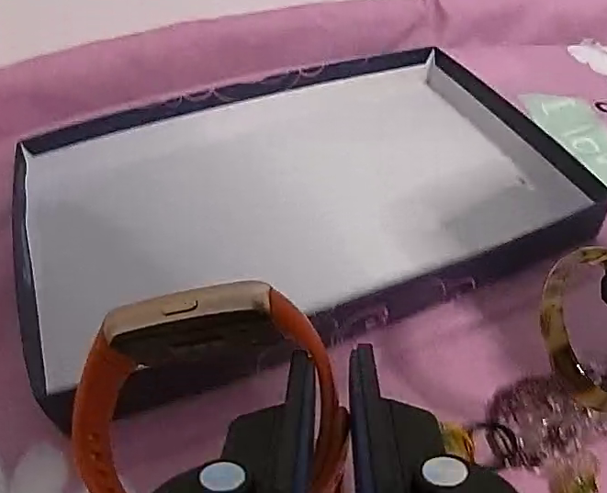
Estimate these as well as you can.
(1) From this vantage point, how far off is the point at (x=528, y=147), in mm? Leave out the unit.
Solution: 328
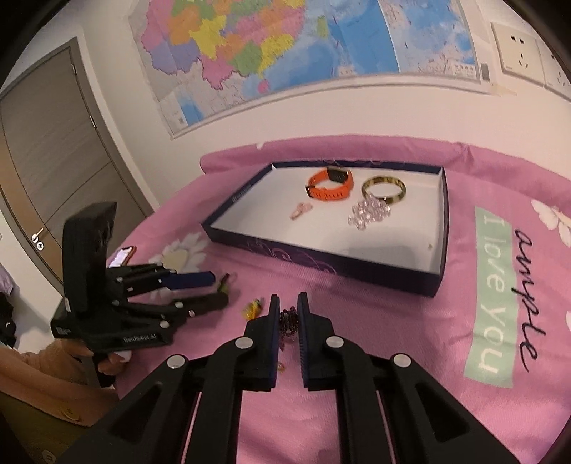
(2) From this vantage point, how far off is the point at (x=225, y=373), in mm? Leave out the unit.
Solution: 61
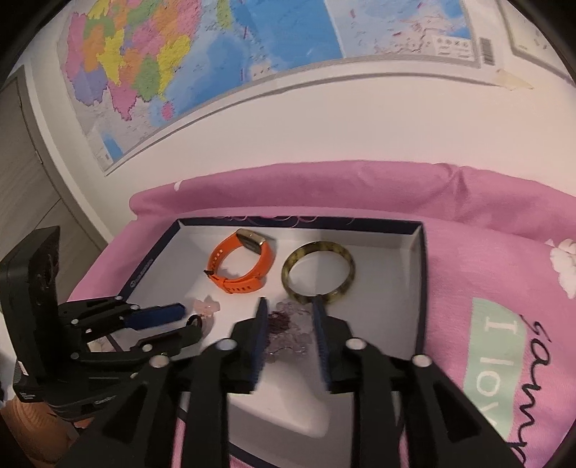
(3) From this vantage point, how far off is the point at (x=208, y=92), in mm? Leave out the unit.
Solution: 221
